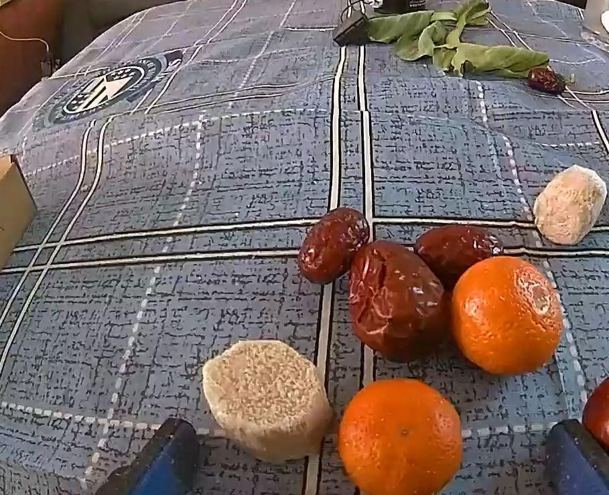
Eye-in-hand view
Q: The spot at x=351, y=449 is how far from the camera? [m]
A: 0.086 m, roughly.
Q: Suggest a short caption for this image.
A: Fruit scattered on a checked cloth
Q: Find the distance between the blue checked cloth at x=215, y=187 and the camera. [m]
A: It's 0.198 m away.
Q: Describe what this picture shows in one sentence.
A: Orange citrus fruits, wrinkled dark red dates and pale beige lumps sit on a blue checked cloth, with some green leaves further back.
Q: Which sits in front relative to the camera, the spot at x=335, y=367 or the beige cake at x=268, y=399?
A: The beige cake at x=268, y=399 is the nearer one.
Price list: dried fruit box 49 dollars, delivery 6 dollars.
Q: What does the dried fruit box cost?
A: 49 dollars
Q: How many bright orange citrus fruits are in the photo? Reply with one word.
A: Two
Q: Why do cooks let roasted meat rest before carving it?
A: Resting helps the meat hold on to its juices when it is cut.
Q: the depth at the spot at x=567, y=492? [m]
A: 0.074 m or so.
